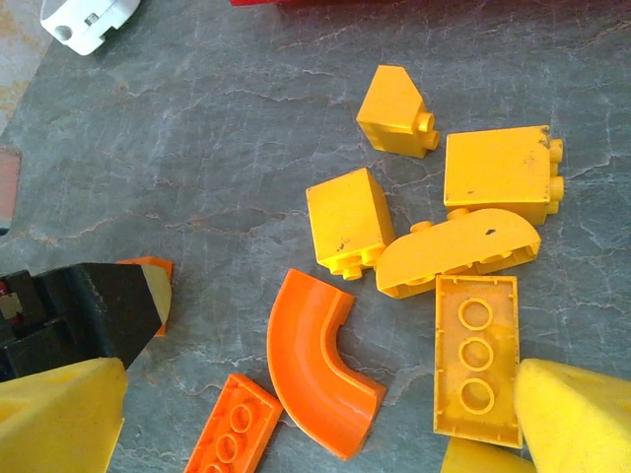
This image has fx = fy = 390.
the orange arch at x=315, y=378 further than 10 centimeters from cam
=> yes
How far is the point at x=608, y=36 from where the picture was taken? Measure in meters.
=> approximately 0.178 meters
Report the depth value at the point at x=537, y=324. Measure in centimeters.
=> approximately 15.8 centimeters
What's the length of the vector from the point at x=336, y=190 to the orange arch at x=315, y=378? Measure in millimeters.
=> approximately 88 millimeters
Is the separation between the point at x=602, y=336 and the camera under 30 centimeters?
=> yes
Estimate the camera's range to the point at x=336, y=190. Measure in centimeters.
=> approximately 18.1 centimeters
